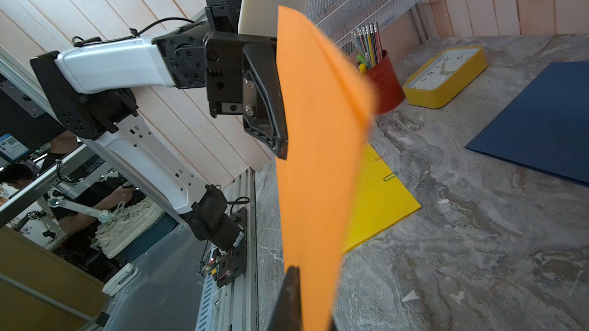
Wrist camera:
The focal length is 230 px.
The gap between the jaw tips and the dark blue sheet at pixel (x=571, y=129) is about 411 mm.
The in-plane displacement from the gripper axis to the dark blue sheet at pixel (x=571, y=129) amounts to 347 mm right and 29 mm down.
